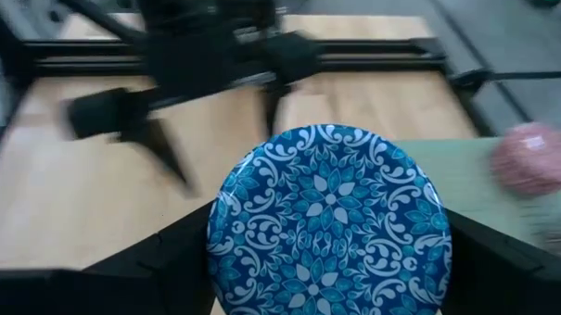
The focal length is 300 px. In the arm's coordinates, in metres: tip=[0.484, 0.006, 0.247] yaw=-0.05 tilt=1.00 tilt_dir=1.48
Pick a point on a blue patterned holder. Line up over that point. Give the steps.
Blue patterned holder: pixel (329, 226)
Spot straight below the gripper: (324, 209)
Error right in the picture ≈ -0.003 m
Error up in the picture ≈ -0.018 m
Picture right, in the arm's axes = (cos(yaw), sin(yaw)) = (cos(-0.05), sin(-0.05)) = (0.999, -0.050)
Picture up, in the arm's axes = (-sin(yaw), cos(yaw)) = (0.050, 0.999)
Move = error right * picture right + error up * picture up = -0.003 * (0.999, -0.050) + (-0.018) * (0.050, 0.999) = (-0.004, -0.018) m
New position = tip + move = (0.484, 0.006) + (-0.004, -0.018) = (0.480, -0.012) m
Distance to move = sqrt((-0.004)^2 + (-0.018)^2) = 0.018 m
Lined up already (within 0.02 m)? 0.018 < 0.02, so yes
